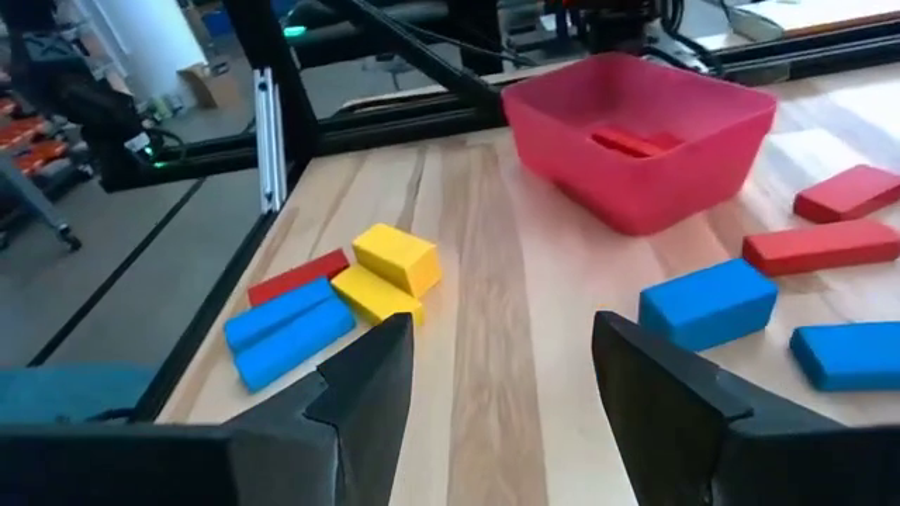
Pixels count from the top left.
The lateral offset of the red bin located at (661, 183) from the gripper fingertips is 12.1 centimeters right.
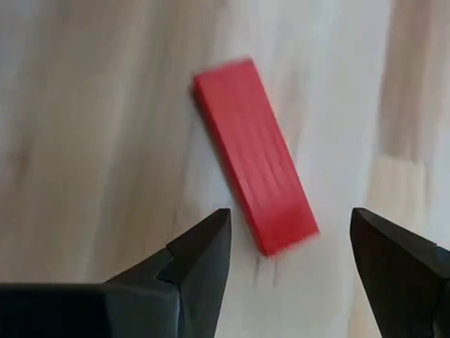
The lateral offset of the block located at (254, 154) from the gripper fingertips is 1.3 centimeters left.
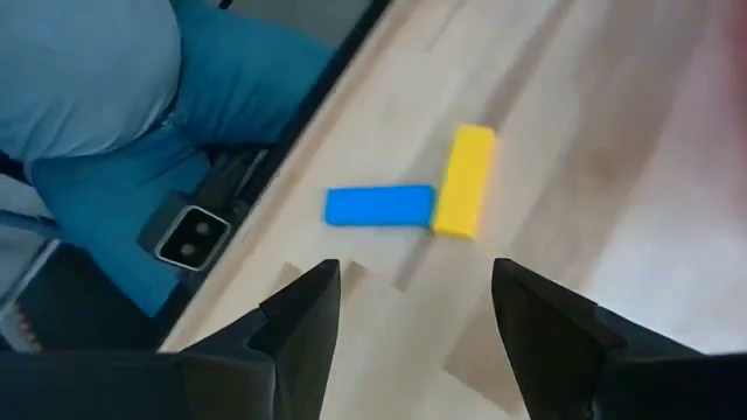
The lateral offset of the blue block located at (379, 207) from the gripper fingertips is 1.0 centimeters left.
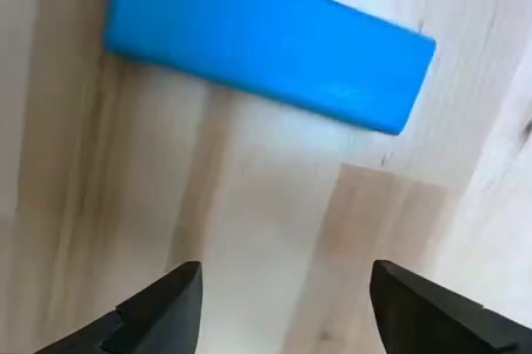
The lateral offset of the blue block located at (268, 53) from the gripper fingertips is 0.6 centimeters left.
